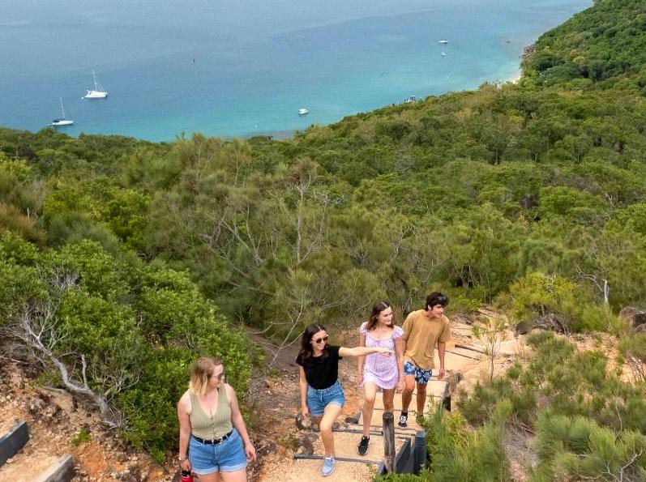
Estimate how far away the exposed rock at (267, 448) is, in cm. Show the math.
Opposite edges: (255, 448), (276, 448)
Real size ≈ 20.4 cm
Apparent size = 276 − 255 = 21 px
Focal length ≈ 580 px
Depth = focal length × real size ÷ apparent size = 580 × 20.4 ÷ 21 = 563.4 cm
